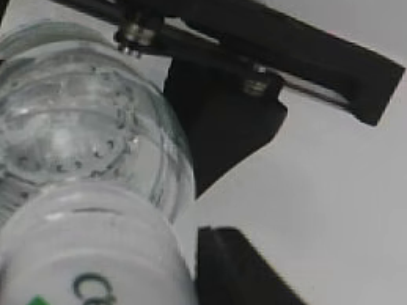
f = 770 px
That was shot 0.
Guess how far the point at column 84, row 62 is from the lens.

Approximately 17.3 centimeters

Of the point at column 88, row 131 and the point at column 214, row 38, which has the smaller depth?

The point at column 88, row 131

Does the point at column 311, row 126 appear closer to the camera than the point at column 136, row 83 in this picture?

No

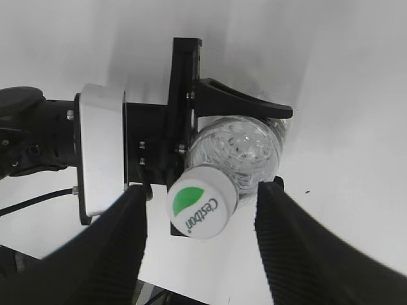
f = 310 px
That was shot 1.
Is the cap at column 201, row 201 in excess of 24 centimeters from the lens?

No

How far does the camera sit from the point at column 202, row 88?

Approximately 22.0 centimeters

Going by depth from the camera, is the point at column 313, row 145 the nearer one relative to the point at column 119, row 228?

No

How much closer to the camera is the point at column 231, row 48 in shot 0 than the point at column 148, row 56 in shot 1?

12.2 centimeters

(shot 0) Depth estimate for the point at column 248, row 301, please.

Approximately 9.6 centimeters

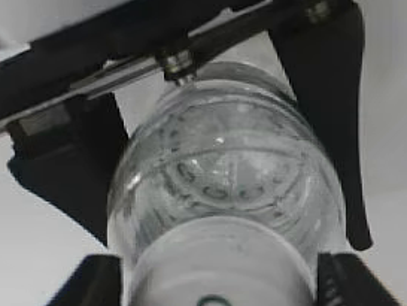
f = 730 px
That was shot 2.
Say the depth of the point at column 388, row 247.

Approximately 28.3 centimeters

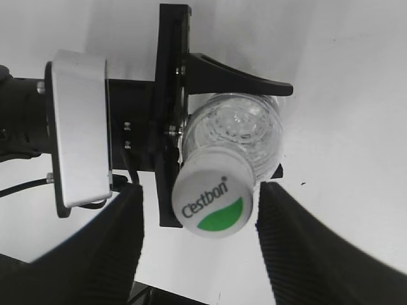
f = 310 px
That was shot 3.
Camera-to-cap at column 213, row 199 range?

Approximately 11.8 centimeters

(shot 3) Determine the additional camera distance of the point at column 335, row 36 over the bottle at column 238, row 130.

Approximately 7.3 centimeters

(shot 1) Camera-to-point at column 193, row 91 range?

Approximately 22.4 centimeters

